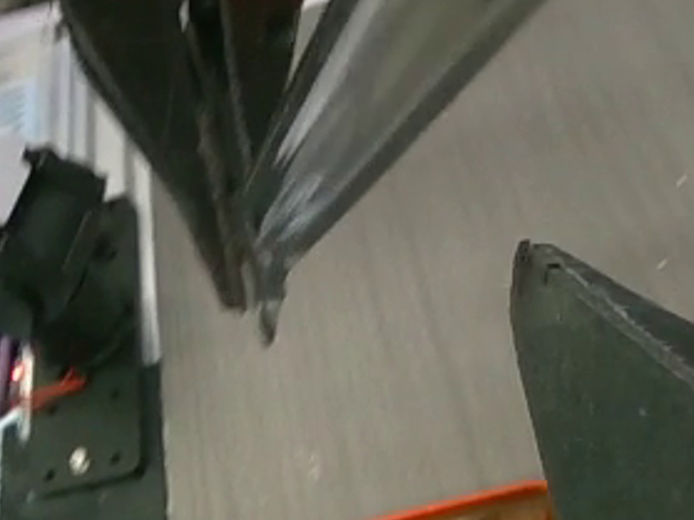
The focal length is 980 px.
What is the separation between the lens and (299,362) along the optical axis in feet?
1.837

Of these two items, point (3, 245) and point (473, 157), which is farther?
point (473, 157)

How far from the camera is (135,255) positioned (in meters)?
0.624

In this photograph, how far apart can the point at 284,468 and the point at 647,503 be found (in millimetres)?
436

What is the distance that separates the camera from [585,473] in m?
0.122

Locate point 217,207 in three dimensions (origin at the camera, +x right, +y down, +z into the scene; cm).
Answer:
(-2.9, -1.2, 21.7)

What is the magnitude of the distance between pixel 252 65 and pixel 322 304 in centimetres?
38.5

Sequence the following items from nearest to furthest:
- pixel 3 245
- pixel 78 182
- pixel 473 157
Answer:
1. pixel 3 245
2. pixel 78 182
3. pixel 473 157

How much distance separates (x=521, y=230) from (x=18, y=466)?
319mm

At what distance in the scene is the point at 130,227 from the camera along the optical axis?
63.4 cm

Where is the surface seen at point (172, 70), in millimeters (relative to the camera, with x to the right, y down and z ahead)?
(-35, -38, 190)

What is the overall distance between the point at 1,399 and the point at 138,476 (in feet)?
0.374

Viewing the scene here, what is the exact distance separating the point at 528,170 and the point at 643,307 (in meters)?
0.484

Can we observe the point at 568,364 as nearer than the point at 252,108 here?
Yes

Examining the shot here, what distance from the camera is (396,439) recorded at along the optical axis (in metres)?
0.522

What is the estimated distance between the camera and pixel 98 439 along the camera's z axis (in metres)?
0.555

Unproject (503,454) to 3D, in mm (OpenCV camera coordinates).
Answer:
(76, 94, 503)

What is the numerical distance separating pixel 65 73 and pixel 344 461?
1.307ft

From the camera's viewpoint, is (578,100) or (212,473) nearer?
(212,473)

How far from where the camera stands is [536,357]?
0.464 ft

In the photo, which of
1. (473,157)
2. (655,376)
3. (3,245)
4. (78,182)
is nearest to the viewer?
(655,376)

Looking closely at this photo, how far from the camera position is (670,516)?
0.099 meters

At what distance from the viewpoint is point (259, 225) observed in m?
0.220
